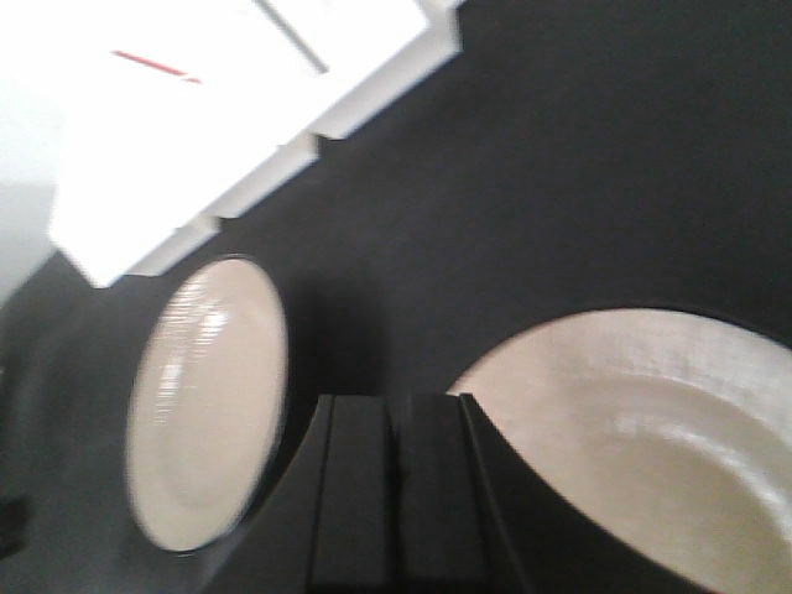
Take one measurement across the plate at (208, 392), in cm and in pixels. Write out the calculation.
Physical size ≈ 20.6 cm
Edge pixels: (189, 550), (225, 260)
Size in the image = √((225 − 189)² + (550 − 260)²) = 292 px
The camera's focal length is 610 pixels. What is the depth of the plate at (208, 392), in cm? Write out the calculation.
Depth = focal length × physical size ÷ size in the image = 610 × 20.6 ÷ 292 = 43.0 cm
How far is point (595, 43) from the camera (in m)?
0.362
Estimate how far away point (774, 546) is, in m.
0.202
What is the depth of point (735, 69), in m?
0.299
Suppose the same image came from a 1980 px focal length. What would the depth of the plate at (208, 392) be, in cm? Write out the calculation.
Depth = focal length × physical size ÷ size in the image = 1980 × 20.6 ÷ 292 = 139.7 cm
